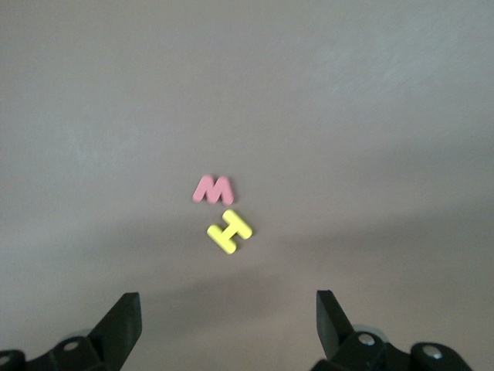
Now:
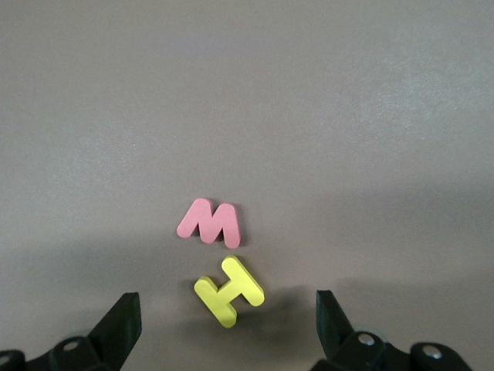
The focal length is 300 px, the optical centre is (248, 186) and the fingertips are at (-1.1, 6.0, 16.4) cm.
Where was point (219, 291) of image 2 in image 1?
[223, 232]
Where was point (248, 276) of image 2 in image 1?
[240, 221]
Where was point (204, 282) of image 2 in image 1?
[213, 228]
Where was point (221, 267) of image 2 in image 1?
[223, 217]
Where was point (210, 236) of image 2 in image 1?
[214, 198]
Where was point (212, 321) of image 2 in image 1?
[219, 252]
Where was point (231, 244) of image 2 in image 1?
[228, 202]
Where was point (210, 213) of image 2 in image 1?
[212, 184]
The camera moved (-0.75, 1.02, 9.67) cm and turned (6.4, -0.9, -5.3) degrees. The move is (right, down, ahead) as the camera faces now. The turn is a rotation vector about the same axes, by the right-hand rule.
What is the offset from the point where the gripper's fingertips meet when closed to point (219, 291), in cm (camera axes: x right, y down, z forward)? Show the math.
Match in image 1: (223, 232)
Lens distortion: small
Corrected for the turn = (223, 232) rotated by (-6.4, 0.9, 5.3) degrees = (221, 265)
Parallax in y = 265 − 291 = -26 px
Pixels from centre = 265 − 186 = 79 px
Depth = (focal length × move down − pixels from centre × move ahead) ÷ parallax = (300 × 1.02 − 79 × 9.67) ÷ (-26) = (306 − 763.93) ÷ (-26) = -457.93 ÷ (-26) = 17.6 cm
Right of the camera = (x − centre x) × depth ÷ focal length = (219 − 248) × 17.6 ÷ 300 = -1.7 cm
Down from the camera = (y − centre y) × depth ÷ focal length = (291 − 186) × 17.6 ÷ 300 = 6.2 cm
Offset = (right, down, depth) − fingertips = (-1.7, 6.2, 17.6) − (-1.1, 6.0, 16.4) = (-0.6, 0.2, 1.2) cm
Between the fingers? maybe
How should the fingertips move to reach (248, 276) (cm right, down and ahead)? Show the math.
Match in image 1: (240, 221)
Lens distortion: small
Corrected for the turn = (240, 221) rotated by (-6.4, 0.9, 5.3) degrees = (240, 255)
Parallax in y = 255 − 276 = -21 px
Pixels from centre = 255 − 186 = 69 px
Depth = (focal length × move down − pixels from centre × move ahead) ÷ parallax = (300 × 1.02 − 69 × 9.67) ÷ (-21) = (306 − 667.23) ÷ (-21) = -361.23 ÷ (-21) = 17.2 cm
Right of the camera = (x − centre x) × depth ÷ focal length = (248 − 248) × 17.2 ÷ 300 = 0.0 cm
Down from the camera = (y − centre y) × depth ÷ focal length = (276 − 186) × 17.2 ÷ 300 = 5.2 cm
Offset = (right, down, depth) − fingertips = (0.0, 5.2, 17.2) − (-1.1, 6.0, 16.4) = (1.1, -0.8, 0.8) cm
Between the fingers? maybe
